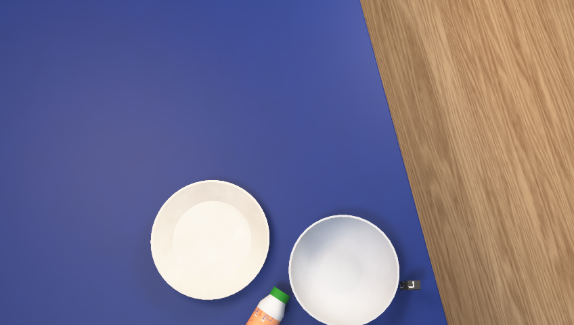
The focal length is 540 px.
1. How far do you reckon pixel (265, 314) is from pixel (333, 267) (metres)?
0.133 metres
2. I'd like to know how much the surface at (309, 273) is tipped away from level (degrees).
37 degrees
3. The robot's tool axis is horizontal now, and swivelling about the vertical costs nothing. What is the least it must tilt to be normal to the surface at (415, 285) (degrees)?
89 degrees
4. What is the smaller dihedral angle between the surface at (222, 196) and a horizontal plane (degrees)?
35 degrees
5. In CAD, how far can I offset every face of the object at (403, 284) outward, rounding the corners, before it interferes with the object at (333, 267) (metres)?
0.011 metres
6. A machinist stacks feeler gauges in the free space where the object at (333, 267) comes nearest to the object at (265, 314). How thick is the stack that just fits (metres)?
0.016 metres
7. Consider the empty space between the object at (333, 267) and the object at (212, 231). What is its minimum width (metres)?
0.045 metres
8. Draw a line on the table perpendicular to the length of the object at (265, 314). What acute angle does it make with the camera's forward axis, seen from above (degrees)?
58 degrees
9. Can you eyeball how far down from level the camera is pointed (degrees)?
76 degrees
